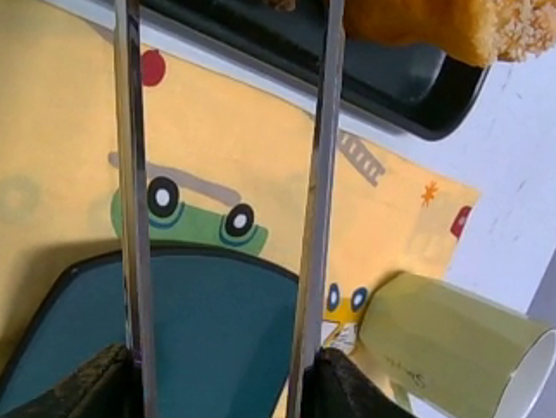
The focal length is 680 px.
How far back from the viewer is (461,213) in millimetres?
527

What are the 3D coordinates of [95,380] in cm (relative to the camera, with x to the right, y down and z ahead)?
(-3.2, 3.0, 11.5)

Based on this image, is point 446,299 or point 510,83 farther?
point 510,83

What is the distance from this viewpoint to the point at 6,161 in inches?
9.38

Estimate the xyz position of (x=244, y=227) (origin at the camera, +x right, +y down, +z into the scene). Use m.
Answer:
(-0.017, 0.009, 0.335)

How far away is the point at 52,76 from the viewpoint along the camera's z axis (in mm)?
241

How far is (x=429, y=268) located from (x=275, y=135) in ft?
0.749

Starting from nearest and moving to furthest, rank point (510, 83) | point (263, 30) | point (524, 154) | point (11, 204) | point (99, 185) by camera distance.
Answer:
point (11, 204), point (99, 185), point (263, 30), point (510, 83), point (524, 154)

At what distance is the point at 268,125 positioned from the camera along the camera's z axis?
332mm

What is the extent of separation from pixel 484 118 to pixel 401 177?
0.101m

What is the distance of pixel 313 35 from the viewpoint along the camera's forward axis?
1.102 ft

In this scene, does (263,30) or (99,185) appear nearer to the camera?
(99,185)

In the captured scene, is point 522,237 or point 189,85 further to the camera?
point 522,237

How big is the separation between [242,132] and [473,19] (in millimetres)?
109

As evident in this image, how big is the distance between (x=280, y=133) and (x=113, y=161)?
0.098 meters

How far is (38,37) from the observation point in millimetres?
233

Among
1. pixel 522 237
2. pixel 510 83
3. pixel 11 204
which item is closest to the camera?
pixel 11 204

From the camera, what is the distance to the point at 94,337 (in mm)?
267

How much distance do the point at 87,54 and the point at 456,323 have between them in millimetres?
283

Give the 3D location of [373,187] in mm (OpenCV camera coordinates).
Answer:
(58, -12, 420)

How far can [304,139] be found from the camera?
355mm

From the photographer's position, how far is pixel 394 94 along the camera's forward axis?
0.402 m

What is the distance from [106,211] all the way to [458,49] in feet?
0.549
